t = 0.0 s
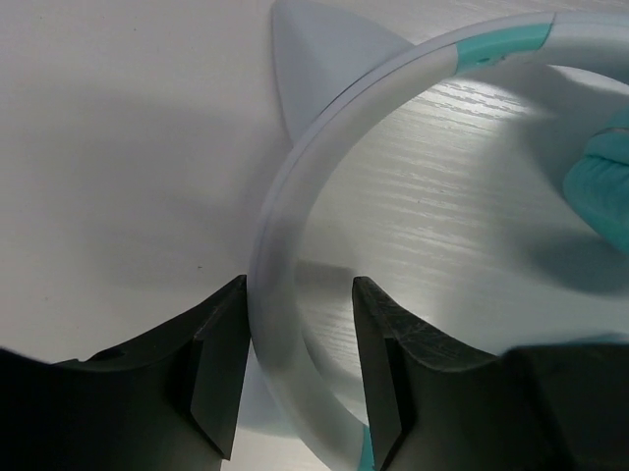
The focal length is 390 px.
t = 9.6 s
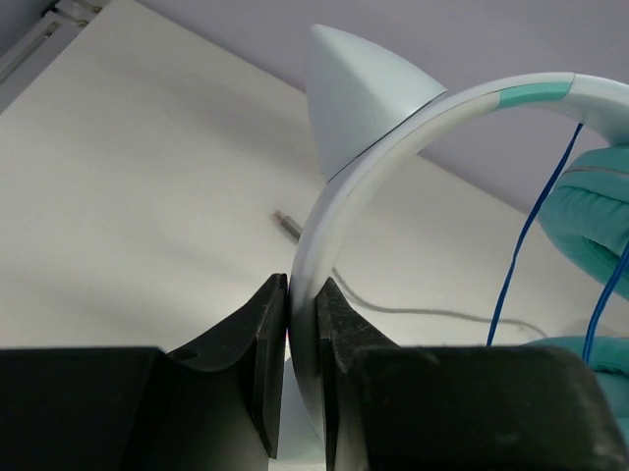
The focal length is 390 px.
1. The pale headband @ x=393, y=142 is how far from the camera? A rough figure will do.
The camera is separated from the pale headband @ x=393, y=142 by 11 centimeters.
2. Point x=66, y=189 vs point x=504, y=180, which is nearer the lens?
Out of point x=66, y=189 and point x=504, y=180, closest to the camera is point x=66, y=189.
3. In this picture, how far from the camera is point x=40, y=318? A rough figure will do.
Point x=40, y=318 sits 32 centimeters from the camera.
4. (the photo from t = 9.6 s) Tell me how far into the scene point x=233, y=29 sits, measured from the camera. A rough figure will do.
Point x=233, y=29 lies at roughly 47 centimeters from the camera.
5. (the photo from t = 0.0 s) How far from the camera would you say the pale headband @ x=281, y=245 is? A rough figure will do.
The camera sees the pale headband @ x=281, y=245 at a depth of 14 centimeters.
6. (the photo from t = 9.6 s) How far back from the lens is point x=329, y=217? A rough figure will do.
From where the picture was taken, point x=329, y=217 is about 12 centimeters away.
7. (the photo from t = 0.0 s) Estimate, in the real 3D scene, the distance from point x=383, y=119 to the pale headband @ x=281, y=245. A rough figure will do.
As the crow flies, point x=383, y=119 to the pale headband @ x=281, y=245 is 6 centimeters.
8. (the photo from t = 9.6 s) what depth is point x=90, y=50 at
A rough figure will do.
The camera is separated from point x=90, y=50 by 42 centimeters.
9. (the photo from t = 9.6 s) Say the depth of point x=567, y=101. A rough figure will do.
Along the camera's viewing axis, point x=567, y=101 is 12 centimeters out.
